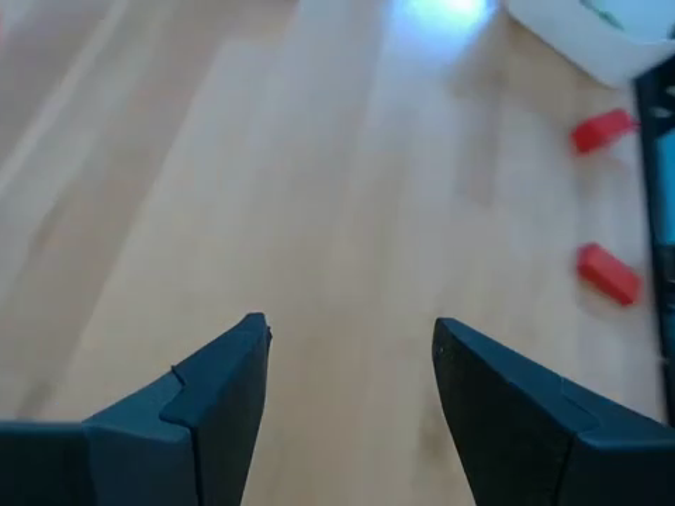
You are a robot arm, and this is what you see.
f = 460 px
1. Which way should the end effector shift to line up with the red block at (605,271), left or right? Tell me briefly.
It's right for the red block at (605,271).
2. Forward gap along the gripper's axis between gripper tips and the red block at (605,271)? Tell me briefly.
29.6 cm from the fingertips.
